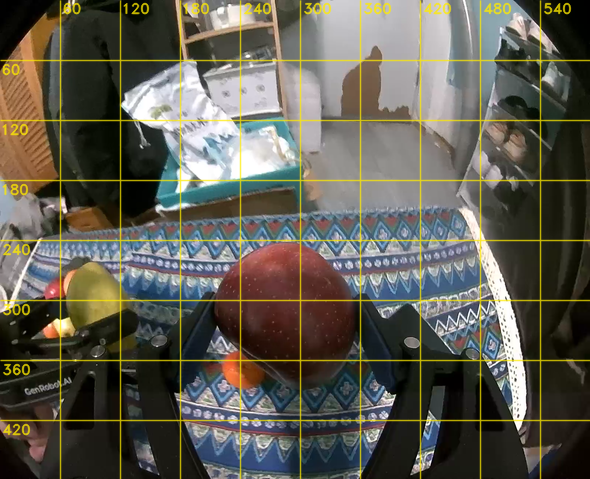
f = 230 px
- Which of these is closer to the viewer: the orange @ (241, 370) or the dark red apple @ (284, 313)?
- the dark red apple
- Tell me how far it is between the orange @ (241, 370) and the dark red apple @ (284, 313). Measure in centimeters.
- 16.9 centimetres
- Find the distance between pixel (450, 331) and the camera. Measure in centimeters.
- 22.5 centimetres
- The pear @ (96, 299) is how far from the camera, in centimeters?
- 11.5 centimetres
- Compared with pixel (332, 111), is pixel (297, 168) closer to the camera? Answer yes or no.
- yes
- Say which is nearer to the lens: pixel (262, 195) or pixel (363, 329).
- pixel (363, 329)
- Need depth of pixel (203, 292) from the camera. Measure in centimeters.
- 30.2 centimetres
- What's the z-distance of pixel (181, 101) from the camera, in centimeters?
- 47.2 centimetres
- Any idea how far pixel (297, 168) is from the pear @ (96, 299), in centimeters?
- 44.6 centimetres
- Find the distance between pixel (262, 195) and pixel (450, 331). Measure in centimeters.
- 46.0 centimetres
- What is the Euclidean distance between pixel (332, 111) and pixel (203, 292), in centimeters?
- 153.0 centimetres
